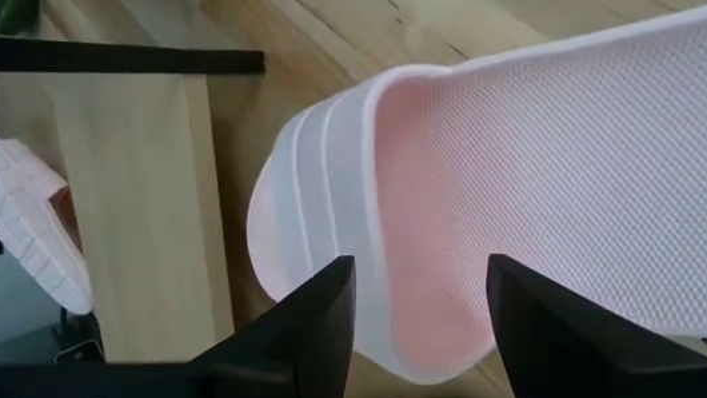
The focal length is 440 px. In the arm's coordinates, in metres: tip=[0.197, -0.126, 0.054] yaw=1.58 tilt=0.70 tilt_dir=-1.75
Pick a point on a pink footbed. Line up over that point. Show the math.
Pink footbed: pixel (591, 186)
Where the gripper would land: (523, 221)
Gap right in the image ≈ 0.021 m
Gap up in the image ≈ 0.015 m
Image right, in the arm's axes = (cos(yaw), sin(yaw)) = (cos(1.58), sin(1.58)) = (-0.009, 1.000)
Image up, in the arm's axes = (-sin(yaw), cos(yaw)) = (-1.000, -0.009)
Move = gap right × image right + gap up × image up = 0.021 × (-0.009, 1.000) + 0.015 × (-1.000, -0.009) = (-0.015, 0.021) m
New position = tip + move = (0.197, -0.126) + (-0.015, 0.021) = (0.182, -0.105) m
Distance to move = √((-0.015)² + 0.021²) = 0.026 m
Lined up to begin with (within 0.02 m)? 0.026 ≥ 0.02, so no
